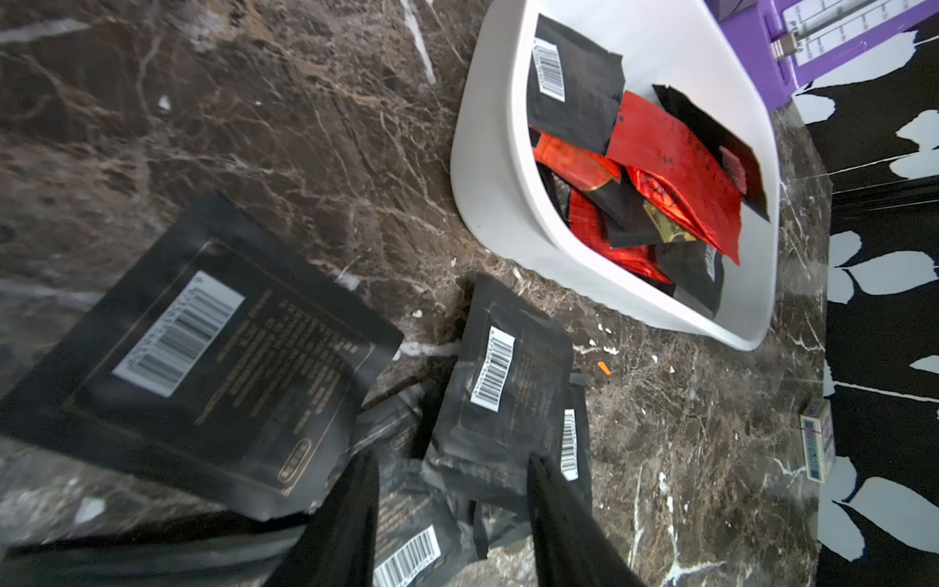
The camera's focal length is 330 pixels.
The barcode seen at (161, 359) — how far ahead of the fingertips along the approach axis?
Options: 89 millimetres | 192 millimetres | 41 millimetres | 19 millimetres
19 millimetres
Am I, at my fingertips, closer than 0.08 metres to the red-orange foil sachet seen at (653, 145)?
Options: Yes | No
No
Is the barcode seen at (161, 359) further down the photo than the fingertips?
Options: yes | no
no
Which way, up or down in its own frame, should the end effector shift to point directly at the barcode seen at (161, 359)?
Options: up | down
up
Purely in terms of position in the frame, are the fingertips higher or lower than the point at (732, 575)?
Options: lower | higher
higher
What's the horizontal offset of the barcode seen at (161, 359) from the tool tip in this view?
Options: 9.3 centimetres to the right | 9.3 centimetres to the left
9.3 centimetres to the left
